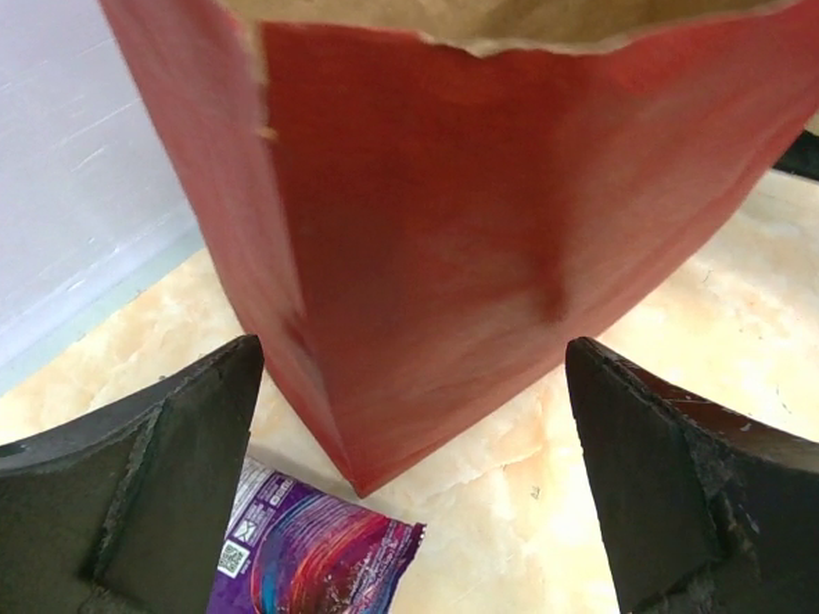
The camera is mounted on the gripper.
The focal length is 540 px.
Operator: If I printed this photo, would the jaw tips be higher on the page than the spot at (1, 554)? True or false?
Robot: true
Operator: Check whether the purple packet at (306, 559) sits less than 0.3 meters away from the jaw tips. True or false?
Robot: true
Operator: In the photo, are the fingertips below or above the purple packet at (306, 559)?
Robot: above
